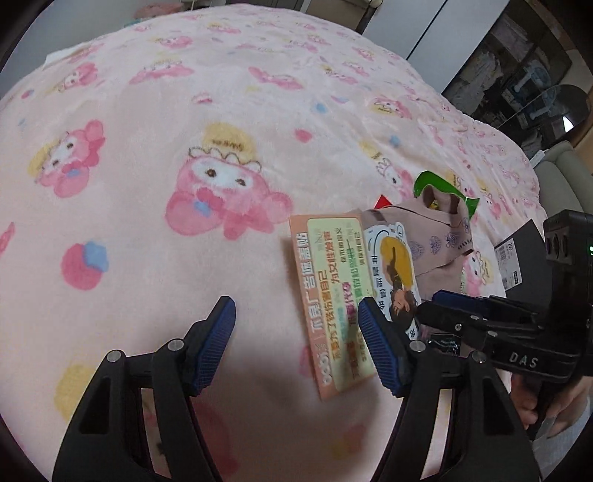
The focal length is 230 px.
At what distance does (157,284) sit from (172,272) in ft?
0.036

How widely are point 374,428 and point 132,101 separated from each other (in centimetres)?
34.3

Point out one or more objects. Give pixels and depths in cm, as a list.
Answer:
- orange-and-green sachet (335, 297): 12.8 cm
- pink cartoon-print blanket (156, 122): 15.0 cm

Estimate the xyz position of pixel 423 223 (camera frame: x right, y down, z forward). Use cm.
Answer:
(12.1, -1.8, 19.1)

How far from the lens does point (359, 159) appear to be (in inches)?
8.77

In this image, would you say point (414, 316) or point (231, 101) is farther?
point (231, 101)

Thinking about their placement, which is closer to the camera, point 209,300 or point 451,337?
point 209,300

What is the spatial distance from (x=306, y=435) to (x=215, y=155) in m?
0.195

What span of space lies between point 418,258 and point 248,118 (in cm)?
19.9

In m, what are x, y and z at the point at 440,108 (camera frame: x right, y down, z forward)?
(0.511, -0.471, 0.575)

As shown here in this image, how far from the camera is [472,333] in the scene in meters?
0.109

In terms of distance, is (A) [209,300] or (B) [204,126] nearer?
(A) [209,300]

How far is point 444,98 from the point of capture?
2.304ft

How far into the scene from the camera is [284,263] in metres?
0.138

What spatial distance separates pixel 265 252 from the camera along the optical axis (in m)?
0.137

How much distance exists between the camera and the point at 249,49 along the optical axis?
1.033 ft

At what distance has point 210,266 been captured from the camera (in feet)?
0.396

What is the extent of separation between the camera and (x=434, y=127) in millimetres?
429
